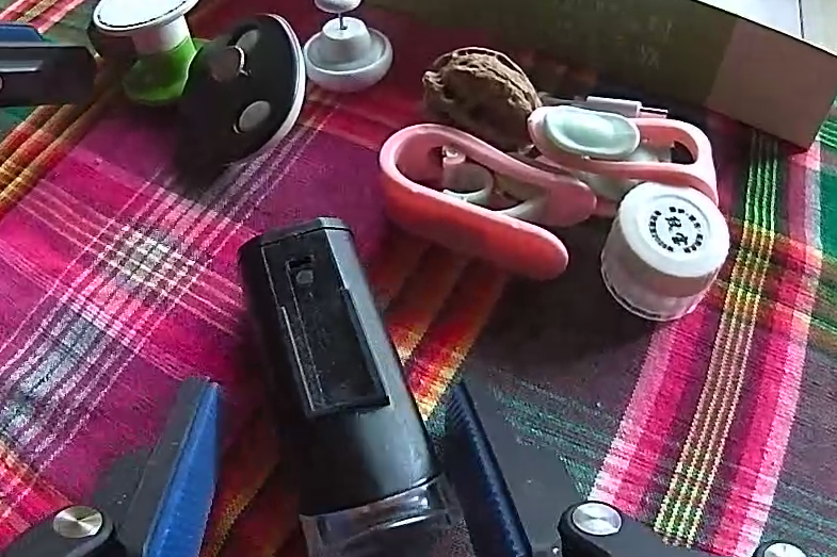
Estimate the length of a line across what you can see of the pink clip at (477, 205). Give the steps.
Actual size: about 2.5 cm
Opposite edges: (459, 251), (500, 151)
Apparent size = sqrt((500 - 459)^2 + (251 - 151)^2) = 108 px
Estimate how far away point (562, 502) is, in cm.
7.9
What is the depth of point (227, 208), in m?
0.167
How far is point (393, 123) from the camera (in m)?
0.179
